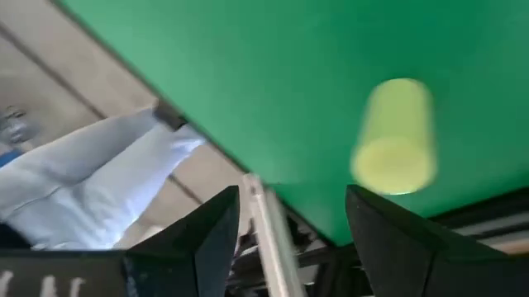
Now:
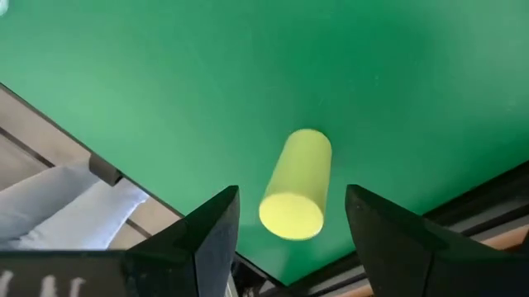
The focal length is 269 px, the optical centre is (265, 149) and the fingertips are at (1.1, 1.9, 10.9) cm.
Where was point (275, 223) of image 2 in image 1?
[374, 172]
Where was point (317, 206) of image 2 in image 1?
[424, 153]
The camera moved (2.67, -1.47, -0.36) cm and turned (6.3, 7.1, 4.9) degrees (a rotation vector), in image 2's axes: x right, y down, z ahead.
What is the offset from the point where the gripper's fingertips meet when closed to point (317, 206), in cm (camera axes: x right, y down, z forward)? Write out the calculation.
Match in image 1: (424, 153)
Lens distortion: small
Without the rotation = (424, 153) rotated by (-6.3, -7.1, -4.9) degrees = (384, 170)
Disparity in x = 384 - 317 = 67 px
Pixels from centre = 384 - 265 = 119 px
Depth = (focal length · move right - pixels from centre · move ahead) / disparity = (269 · 2.67 - 119 · (-0.36)) / 67 = (718.23 - (-42.84)) / 67 = 761.07 / 67 = 11.4 cm
Right of the camera = (x - centre x) · depth / focal length = (317 - 265) · 11.4 / 269 = 2.2 cm
Down from the camera = (y - centre y) · depth / focal length = (206 - 149) · 11.4 / 269 = 2.4 cm
Offset = (right, down, depth) - fingertips = (2.2, 2.4, 11.4) - (1.1, 1.9, 10.9) = (1.1, 0.5, 0.5) cm
Between the fingers? yes
